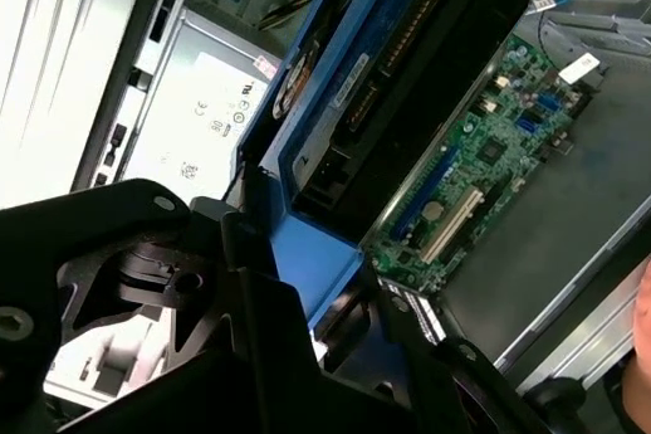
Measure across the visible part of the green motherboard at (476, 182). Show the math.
True size ≈ 23.5 cm
Edges: (406, 284), (555, 70)
Apparent size = √((555 - 406)² + (284 - 70)²) = 261 px
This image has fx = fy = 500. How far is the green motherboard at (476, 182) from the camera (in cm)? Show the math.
Distance from the camera = focal length × true size / apparent size = 500 × 23.5 / 261 = 45.0 cm
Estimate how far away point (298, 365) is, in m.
0.081
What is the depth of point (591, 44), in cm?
38.1
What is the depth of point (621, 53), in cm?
36.2
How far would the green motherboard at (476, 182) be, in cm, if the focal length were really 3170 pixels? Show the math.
Distance from the camera = focal length × true size / apparent size = 3170 × 23.5 / 261 = 285.4 cm
